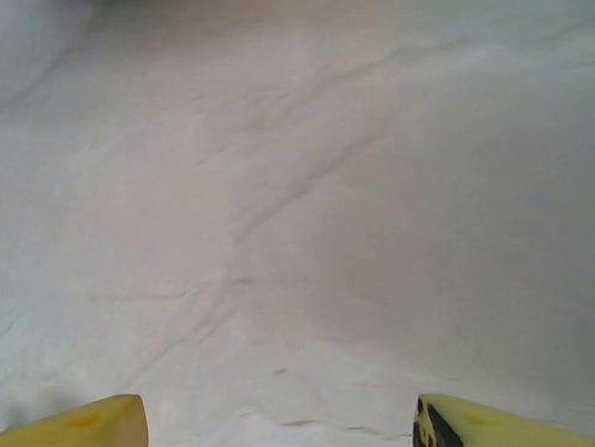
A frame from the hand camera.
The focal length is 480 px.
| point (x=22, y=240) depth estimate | 0.27 m |
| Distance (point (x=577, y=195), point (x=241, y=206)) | 0.11 m |
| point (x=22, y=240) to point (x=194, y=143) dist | 0.14 m |
